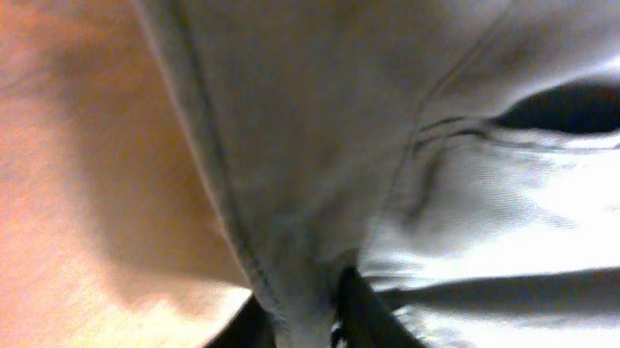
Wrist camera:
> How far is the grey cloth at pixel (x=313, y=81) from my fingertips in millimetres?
60mm
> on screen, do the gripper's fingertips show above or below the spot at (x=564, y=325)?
above
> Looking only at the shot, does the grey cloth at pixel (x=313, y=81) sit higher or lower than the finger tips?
higher
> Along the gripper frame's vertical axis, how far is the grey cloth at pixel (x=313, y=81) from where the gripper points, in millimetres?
up 57mm
